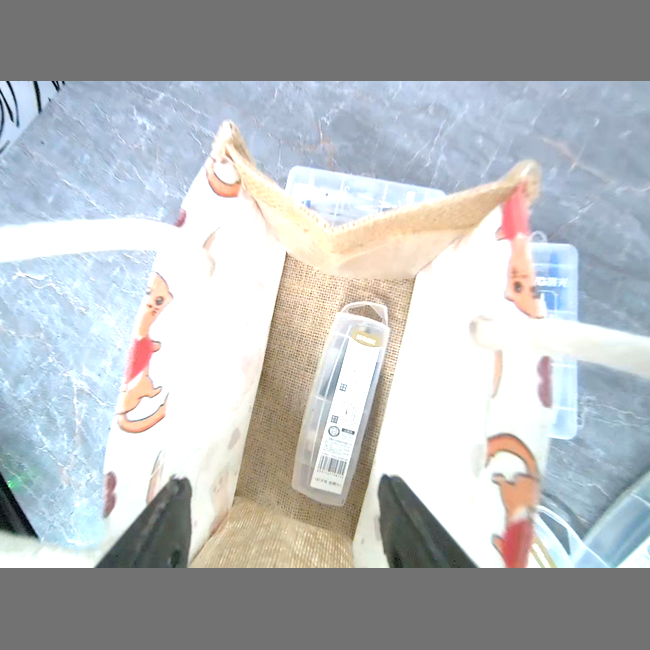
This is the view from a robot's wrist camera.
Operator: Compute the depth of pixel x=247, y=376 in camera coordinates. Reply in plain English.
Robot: The depth is 231 millimeters.
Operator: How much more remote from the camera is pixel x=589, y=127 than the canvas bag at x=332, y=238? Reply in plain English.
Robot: Something like 138 millimeters.
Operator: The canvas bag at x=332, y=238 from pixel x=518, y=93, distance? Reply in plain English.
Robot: Best guess: 251 millimeters.
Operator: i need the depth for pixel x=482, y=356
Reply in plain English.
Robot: About 152 millimeters from the camera.
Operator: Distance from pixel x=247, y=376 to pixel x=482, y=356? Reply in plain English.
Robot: About 150 millimeters apart.
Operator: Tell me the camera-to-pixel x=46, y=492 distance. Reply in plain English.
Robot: Close to 269 millimeters.
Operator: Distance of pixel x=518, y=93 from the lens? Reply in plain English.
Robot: I'd say 272 millimeters.
